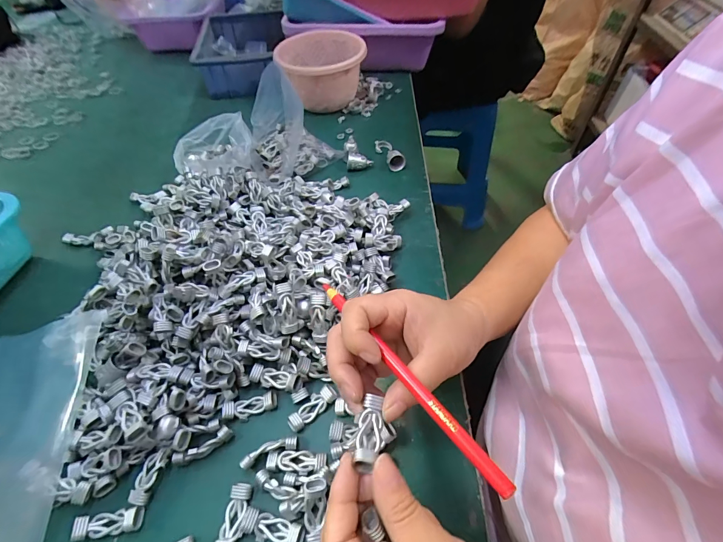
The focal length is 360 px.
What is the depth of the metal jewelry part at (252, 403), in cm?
31.0
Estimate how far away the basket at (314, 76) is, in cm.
63.4
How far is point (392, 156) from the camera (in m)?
0.532
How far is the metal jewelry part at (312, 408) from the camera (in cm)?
30.6
